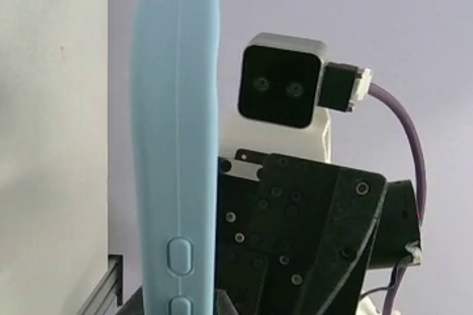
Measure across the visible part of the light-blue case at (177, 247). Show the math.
Real span ≈ 1.2 cm
Endpoints: (142, 247), (214, 248)
Span in the image = √((214 - 142)² + (248 - 247)²) = 72 px
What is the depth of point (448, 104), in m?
0.753
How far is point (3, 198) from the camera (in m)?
0.429
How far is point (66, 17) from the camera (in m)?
0.542
